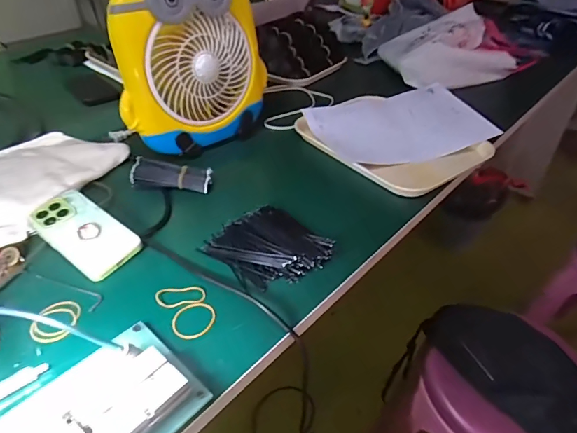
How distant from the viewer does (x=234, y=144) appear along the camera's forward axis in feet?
2.631

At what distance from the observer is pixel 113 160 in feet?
2.237

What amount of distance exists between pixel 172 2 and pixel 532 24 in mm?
1110

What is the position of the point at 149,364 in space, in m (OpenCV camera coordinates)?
(-0.125, 0.133, 0.367)

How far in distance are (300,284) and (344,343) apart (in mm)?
943

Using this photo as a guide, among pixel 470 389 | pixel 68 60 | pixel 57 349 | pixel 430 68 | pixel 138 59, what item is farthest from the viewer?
pixel 68 60

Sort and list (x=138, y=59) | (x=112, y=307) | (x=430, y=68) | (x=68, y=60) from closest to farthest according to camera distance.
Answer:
(x=112, y=307)
(x=138, y=59)
(x=430, y=68)
(x=68, y=60)

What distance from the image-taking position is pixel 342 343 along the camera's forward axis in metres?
1.341

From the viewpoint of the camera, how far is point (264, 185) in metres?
0.829

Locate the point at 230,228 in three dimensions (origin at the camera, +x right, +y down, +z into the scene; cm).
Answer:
(-7.6, 1.5, 53.8)

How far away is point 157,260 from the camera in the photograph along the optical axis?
510mm

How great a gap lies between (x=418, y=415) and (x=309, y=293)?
412 millimetres

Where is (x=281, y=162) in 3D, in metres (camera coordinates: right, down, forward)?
(-0.014, -0.105, 0.805)

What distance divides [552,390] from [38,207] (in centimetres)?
76.5

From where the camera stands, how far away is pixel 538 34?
3.968ft

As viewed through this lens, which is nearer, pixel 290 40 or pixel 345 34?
pixel 290 40

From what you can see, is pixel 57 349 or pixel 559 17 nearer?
pixel 57 349

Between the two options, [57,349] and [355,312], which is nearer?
[57,349]

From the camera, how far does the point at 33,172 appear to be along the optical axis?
616 mm

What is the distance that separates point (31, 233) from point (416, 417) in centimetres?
67.5

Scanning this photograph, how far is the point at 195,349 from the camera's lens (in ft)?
1.340

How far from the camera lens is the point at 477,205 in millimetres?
1457

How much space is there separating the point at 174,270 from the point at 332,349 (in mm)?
939
